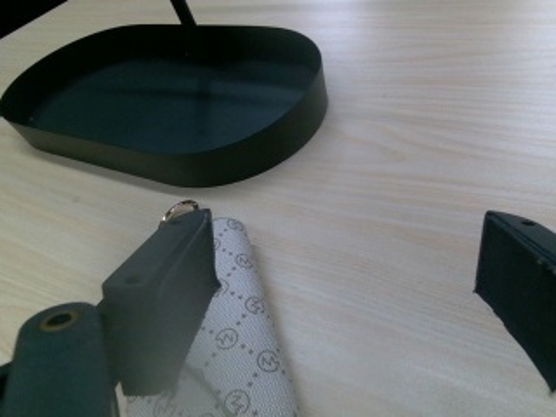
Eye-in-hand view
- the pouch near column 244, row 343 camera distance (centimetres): 14.4
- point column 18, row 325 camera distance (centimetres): 21.2
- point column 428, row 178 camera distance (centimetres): 20.6
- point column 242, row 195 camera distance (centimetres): 23.4
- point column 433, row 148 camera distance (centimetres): 22.1
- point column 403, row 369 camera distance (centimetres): 14.6
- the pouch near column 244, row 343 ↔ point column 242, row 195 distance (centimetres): 10.8
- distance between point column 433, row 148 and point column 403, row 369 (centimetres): 13.2
